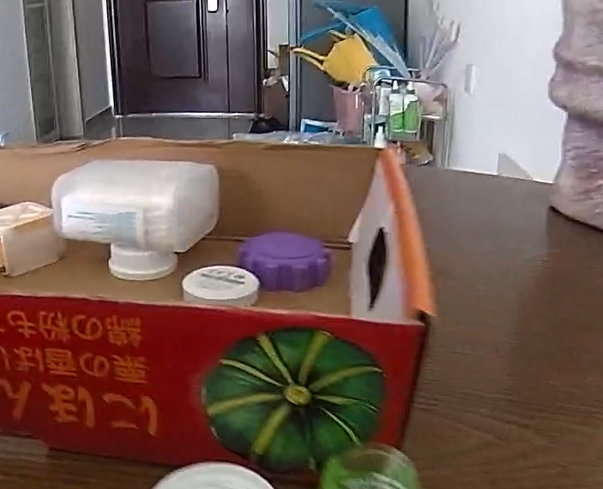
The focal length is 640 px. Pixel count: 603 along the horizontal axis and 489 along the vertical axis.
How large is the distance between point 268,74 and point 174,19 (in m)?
0.804

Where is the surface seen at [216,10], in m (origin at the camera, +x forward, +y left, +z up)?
(4.505, 0.552, 1.759)

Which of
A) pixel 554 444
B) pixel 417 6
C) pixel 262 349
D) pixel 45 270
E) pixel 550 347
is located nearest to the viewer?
pixel 262 349

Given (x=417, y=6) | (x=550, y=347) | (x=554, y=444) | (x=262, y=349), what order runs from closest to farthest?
(x=262, y=349) < (x=554, y=444) < (x=550, y=347) < (x=417, y=6)

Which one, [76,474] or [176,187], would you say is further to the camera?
[176,187]

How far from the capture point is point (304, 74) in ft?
9.918

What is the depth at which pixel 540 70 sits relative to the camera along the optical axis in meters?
1.277

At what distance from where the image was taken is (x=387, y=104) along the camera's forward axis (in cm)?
196.6

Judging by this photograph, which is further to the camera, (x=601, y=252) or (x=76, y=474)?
(x=601, y=252)

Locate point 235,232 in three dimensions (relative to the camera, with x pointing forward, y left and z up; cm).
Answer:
(41.5, 4.3, 0.8)

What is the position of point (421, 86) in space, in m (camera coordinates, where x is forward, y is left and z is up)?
(2.016, -0.398, 0.523)

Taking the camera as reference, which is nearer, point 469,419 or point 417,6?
point 469,419

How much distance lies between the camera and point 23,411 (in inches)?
8.28

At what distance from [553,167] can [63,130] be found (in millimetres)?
3450

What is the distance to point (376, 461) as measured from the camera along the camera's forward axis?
187mm

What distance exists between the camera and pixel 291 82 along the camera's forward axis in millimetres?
3141

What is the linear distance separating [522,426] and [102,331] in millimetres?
179

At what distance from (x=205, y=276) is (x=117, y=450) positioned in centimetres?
14.1

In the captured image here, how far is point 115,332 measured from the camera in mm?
193

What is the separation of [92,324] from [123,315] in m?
0.012

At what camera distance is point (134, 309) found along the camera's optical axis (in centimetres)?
18.9

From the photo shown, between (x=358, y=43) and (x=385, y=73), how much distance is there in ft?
1.181

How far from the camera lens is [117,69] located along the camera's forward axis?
15.189 feet
